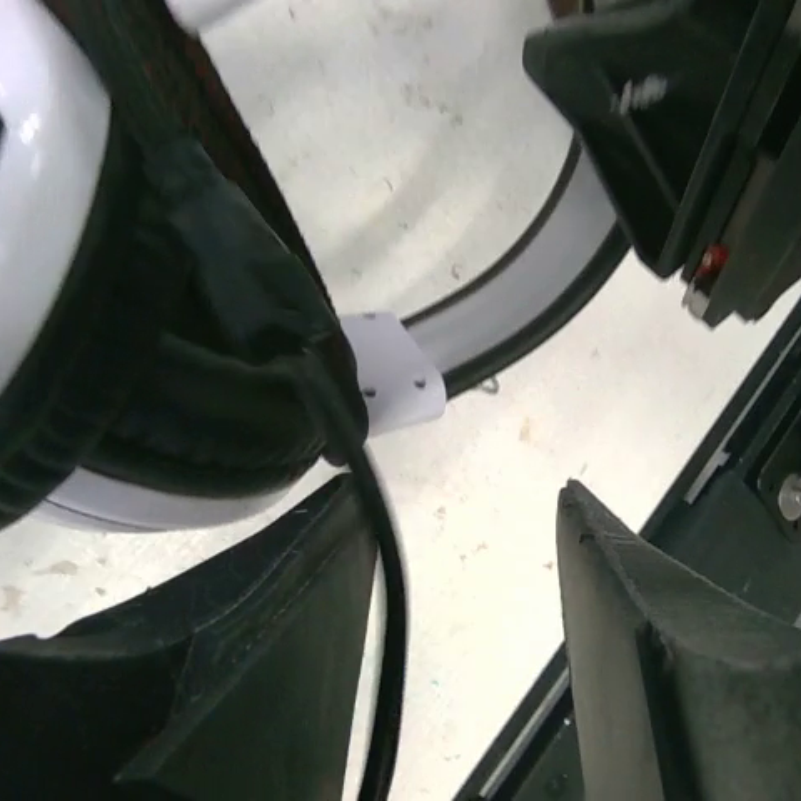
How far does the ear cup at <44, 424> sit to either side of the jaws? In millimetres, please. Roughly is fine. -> 58 mm to the left.
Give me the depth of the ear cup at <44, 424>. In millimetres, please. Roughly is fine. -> 104 mm.
